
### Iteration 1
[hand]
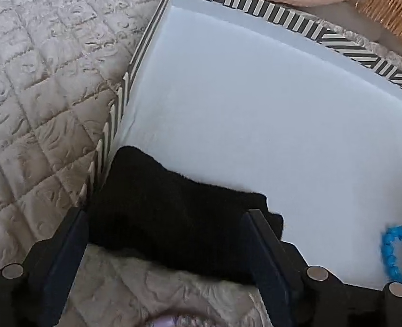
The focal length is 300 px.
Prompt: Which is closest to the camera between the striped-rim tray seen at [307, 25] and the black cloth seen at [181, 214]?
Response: the black cloth

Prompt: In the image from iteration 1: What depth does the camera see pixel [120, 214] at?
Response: 12.7 cm

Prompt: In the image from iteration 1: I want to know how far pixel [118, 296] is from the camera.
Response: 14.7 cm


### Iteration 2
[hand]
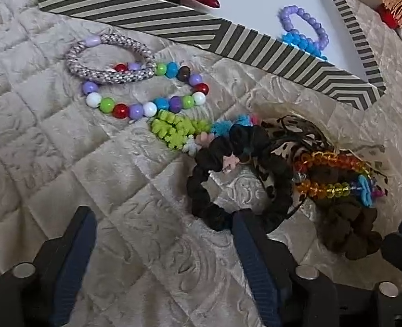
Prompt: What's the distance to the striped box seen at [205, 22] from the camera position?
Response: 20.2 cm

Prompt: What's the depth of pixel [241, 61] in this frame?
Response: 23.8 cm

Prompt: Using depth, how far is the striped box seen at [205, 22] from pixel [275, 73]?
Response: 7.9 cm


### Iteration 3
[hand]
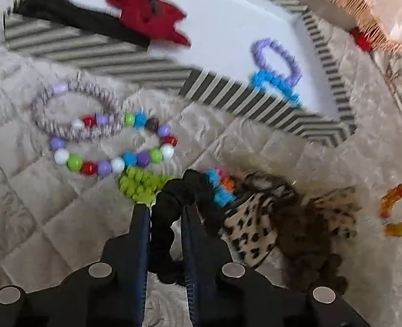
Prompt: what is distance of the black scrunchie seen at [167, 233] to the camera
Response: 12.2 cm


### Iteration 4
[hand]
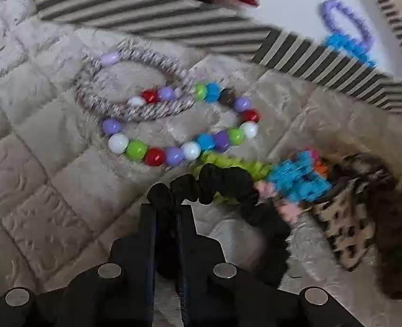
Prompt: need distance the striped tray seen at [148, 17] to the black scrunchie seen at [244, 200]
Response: 11.7 cm

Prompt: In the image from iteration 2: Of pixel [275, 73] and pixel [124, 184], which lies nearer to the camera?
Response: pixel [124, 184]

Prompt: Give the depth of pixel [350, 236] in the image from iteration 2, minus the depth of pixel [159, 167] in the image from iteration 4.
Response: 3.1 cm


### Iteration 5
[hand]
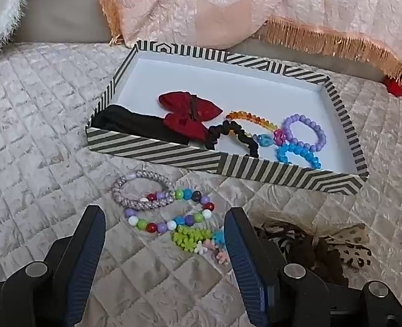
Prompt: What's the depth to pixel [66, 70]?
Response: 43.3 cm

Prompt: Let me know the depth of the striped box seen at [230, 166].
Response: 31.4 cm

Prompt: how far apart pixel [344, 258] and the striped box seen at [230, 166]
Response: 15.4 cm


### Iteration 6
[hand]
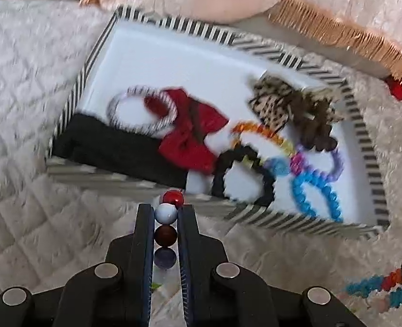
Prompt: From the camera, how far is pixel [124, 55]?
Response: 31.5 cm

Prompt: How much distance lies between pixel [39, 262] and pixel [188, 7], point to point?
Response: 36.1 cm

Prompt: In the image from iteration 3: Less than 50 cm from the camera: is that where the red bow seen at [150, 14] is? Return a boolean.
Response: true

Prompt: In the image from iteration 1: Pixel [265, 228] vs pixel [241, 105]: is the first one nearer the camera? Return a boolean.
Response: true

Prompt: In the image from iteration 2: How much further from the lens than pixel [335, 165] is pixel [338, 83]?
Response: 5.4 cm

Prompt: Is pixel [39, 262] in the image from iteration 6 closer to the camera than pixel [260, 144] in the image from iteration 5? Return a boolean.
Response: true

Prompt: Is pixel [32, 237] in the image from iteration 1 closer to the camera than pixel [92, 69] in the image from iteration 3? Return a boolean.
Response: true

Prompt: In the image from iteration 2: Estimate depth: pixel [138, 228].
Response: 15.1 cm

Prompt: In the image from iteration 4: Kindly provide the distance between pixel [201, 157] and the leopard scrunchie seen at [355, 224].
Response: 9.8 cm

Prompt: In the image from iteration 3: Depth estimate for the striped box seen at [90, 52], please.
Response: 19.2 cm

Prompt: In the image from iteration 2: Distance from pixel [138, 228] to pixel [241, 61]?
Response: 16.3 cm

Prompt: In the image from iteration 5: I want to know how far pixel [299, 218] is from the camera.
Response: 30.3 cm

